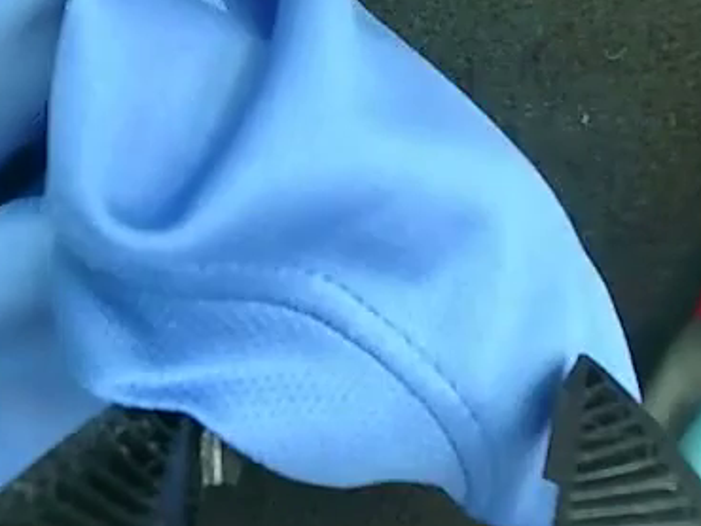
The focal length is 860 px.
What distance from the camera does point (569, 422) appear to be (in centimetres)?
11.9

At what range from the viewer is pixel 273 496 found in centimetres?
23.3

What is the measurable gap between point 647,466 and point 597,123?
0.357 feet

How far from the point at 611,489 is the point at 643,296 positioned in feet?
0.397

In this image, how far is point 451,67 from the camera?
0.633 feet

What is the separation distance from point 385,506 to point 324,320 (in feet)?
0.445

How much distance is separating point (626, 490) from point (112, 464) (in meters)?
0.061

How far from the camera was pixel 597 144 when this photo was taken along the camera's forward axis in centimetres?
20.2

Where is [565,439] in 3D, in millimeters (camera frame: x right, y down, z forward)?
(28, 23, 116)

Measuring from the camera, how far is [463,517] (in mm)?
239

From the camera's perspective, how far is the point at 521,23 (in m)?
0.191

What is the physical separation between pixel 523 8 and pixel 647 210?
0.057 metres

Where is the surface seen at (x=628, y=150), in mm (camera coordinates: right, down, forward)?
(63, -26, 203)

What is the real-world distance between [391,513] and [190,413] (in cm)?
13.8

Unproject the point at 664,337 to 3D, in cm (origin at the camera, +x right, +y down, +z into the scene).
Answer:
(7.7, 1.8, 22.2)

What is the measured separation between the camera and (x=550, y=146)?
0.201 meters

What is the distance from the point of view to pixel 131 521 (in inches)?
3.79

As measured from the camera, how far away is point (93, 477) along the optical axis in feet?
0.328
